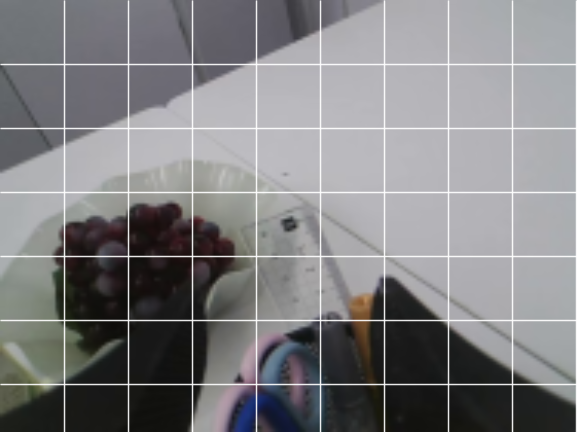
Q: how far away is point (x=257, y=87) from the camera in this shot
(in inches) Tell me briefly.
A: Estimated at 27.7 in.
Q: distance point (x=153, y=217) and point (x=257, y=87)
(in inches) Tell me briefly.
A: ~17.1 in
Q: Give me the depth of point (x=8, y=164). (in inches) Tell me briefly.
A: It's about 45.3 in away.
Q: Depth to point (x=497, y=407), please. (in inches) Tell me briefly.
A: Depth: 2.5 in.
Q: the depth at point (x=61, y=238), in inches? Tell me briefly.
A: About 12.7 in.
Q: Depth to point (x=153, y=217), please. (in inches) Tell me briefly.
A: 12.4 in, roughly.
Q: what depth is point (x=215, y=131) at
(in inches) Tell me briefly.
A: Depth: 23.9 in.
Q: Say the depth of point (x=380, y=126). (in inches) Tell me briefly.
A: It's about 20.1 in away.
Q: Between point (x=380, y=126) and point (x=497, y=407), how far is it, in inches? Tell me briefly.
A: 18.4 in
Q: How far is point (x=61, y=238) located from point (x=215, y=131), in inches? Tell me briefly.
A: Roughly 12.3 in.
